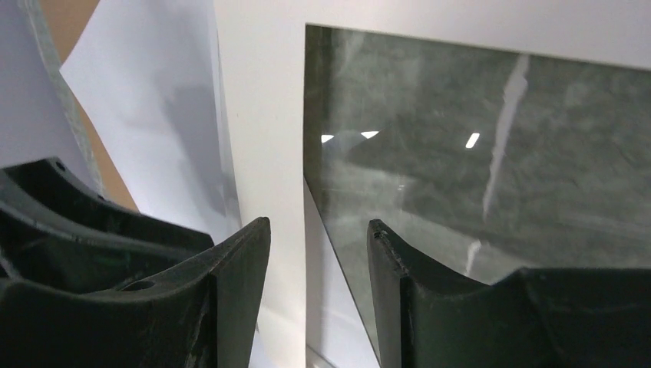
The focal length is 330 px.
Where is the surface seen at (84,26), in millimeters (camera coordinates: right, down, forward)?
(-211, -133, 281)

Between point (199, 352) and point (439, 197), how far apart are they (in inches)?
4.28

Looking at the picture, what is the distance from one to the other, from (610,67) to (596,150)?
2.5 cm

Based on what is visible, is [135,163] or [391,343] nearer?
[391,343]

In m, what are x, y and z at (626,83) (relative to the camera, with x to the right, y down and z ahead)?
(0.082, -0.028, 0.092)

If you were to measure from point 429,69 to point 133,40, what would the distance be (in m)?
0.225

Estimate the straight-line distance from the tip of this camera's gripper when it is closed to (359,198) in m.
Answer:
0.032

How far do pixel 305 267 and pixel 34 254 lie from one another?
0.139 metres

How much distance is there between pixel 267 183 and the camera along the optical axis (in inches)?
7.65

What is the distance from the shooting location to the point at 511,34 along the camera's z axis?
0.339 feet

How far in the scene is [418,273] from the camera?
0.081 metres

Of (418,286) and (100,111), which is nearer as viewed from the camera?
(418,286)

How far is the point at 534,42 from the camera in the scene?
0.101 meters

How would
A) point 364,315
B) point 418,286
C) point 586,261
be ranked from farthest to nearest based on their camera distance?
point 364,315
point 586,261
point 418,286

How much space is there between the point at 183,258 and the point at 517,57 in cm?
19.2

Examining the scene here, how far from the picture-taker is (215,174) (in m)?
0.248

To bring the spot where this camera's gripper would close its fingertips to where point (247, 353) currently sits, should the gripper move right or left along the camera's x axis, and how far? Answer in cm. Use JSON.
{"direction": "left", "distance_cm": 2.2}

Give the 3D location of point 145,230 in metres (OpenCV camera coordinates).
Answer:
(-0.129, 0.033, 0.230)

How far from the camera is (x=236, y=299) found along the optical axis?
0.307ft

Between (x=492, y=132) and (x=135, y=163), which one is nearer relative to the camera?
(x=492, y=132)

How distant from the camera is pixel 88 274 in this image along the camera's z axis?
6.83 inches

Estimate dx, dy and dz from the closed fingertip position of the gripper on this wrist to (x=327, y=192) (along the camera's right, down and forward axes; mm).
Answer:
(3, -13, 35)

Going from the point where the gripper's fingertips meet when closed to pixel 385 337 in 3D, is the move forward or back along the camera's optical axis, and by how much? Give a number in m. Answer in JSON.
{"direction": "back", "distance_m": 0.054}

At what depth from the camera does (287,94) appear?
6.42 inches

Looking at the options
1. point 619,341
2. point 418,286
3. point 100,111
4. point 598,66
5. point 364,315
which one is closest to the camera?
point 619,341

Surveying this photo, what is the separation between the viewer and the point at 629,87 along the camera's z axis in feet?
0.302

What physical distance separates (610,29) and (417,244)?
0.351 feet
